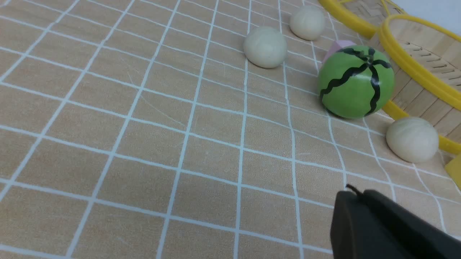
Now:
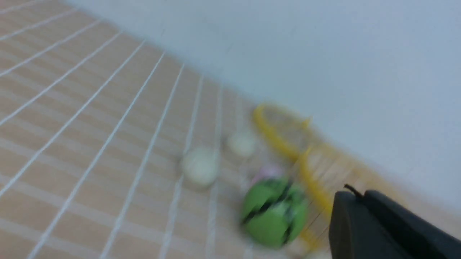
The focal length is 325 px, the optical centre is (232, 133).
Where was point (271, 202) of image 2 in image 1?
[352, 70]
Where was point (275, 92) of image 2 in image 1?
out of view
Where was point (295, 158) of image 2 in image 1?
[372, 31]
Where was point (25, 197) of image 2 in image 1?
[100, 84]
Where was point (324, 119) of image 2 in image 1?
out of view
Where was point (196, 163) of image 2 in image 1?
[262, 41]
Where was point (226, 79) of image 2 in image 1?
out of view
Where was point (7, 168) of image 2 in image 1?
[78, 59]
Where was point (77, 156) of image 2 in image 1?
[140, 45]
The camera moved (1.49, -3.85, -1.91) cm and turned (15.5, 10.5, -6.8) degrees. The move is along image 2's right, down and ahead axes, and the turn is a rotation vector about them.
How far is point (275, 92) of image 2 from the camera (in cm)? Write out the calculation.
In image 1: out of view, so can't triangulate
Depth: about 78.7 cm
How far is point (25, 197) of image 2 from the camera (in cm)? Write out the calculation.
In image 1: (100, 84)
Lens distortion: small
Without the rotation = (100, 84) rotated by (-15.5, -10.5, 6.8) degrees = (28, 152)
Disparity in y = 152 - 197 = -45 px
Pixels from centre = 152 - 133 = 19 px
Depth = (focal length * move down - pixels from centre * move ahead) / disparity = (325 * (-3.85) - 19 * (-1.91)) / (-45) = (-1251.25 - (-36.29)) / (-45) = -1214.96 / (-45) = 27.0 cm
